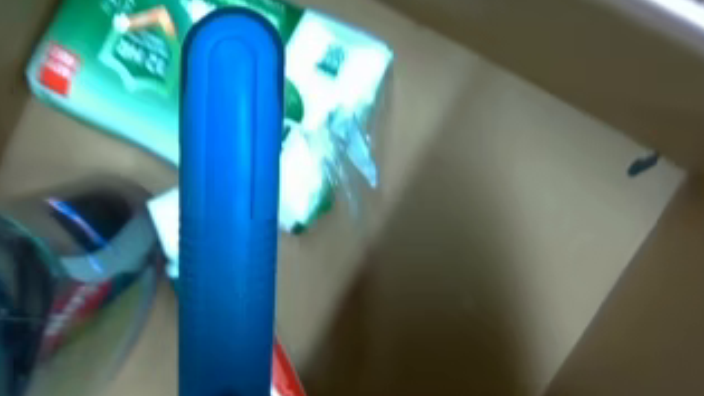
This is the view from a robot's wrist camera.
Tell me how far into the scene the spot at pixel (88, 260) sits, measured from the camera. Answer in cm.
About 15.6 cm
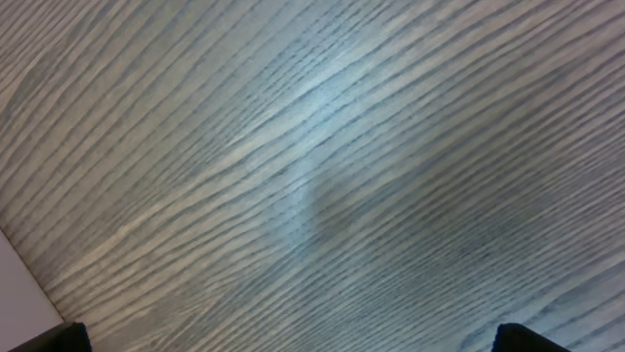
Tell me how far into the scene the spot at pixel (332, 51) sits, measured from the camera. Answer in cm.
About 23.5 cm
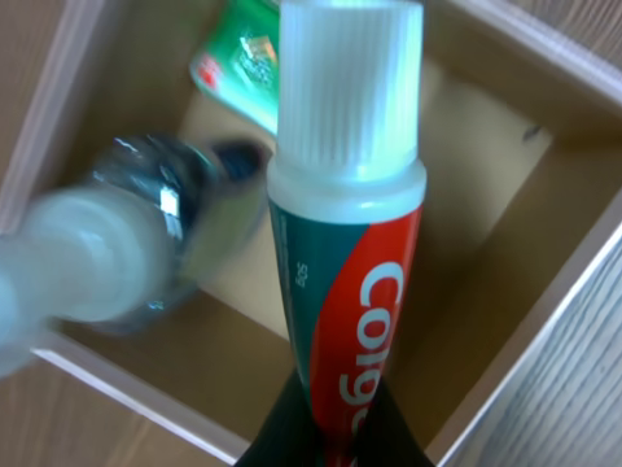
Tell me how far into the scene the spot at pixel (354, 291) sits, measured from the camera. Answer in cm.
About 5.8 cm
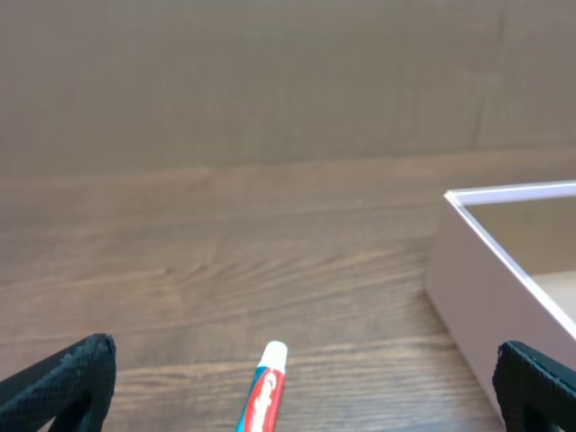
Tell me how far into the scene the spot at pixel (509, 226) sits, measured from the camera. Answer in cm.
About 33.3 cm
